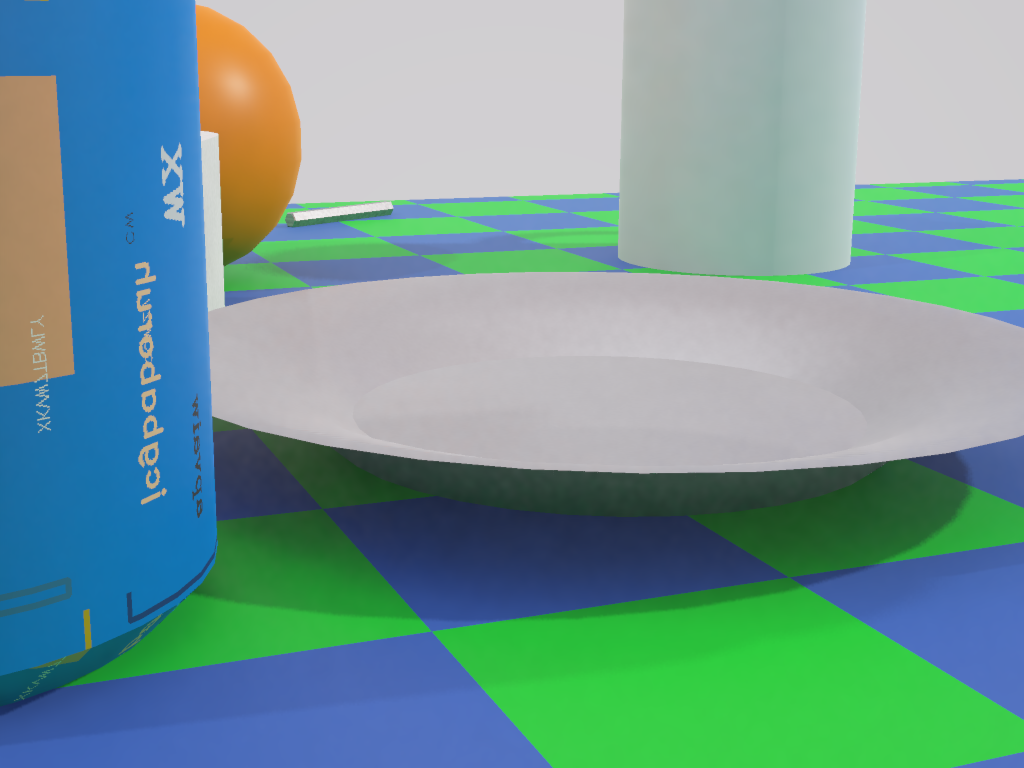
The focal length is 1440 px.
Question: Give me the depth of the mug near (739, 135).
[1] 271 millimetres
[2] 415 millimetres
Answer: 2

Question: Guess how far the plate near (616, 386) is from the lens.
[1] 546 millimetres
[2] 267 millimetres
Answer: 2

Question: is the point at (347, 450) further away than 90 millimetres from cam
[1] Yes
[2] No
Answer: 1

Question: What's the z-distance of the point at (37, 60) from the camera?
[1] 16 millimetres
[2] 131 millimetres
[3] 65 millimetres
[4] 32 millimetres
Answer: 2

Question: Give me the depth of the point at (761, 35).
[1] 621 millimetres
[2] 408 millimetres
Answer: 2

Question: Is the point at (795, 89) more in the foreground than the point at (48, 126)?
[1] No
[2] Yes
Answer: 1

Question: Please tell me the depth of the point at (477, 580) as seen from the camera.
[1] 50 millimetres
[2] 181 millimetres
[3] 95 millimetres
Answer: 2

